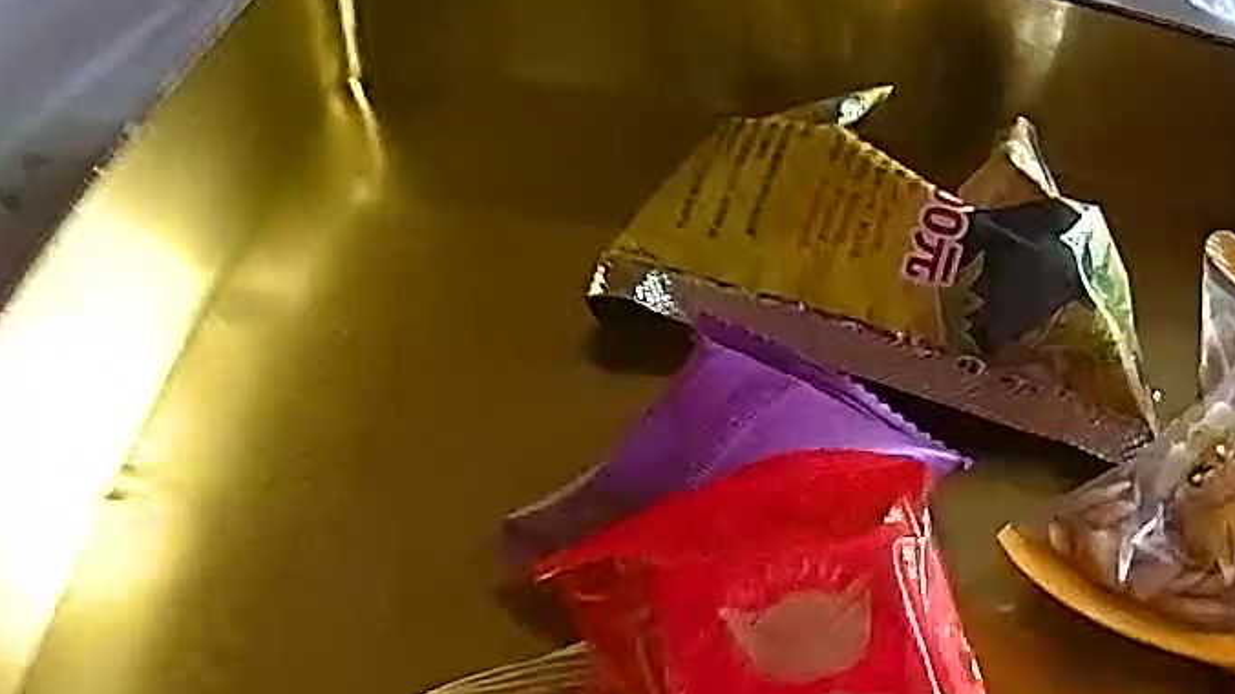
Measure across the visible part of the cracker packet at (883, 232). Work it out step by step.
Actual size ≈ 9.5 cm
Opposite edges: (677, 168), (1130, 309)
Size in pixels = √((1130 - 677)² + (309 - 168)²) = 474 px
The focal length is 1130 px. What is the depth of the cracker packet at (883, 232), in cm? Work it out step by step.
Distance = focal length × actual size / size in pixels = 1130 × 9.5 / 474 = 22.6 cm
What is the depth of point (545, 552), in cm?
18.8
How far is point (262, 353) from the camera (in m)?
0.222
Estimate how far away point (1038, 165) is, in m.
0.223
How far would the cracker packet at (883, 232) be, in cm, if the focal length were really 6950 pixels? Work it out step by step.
Distance = focal length × actual size / size in pixels = 6950 × 9.5 / 474 = 139.3 cm
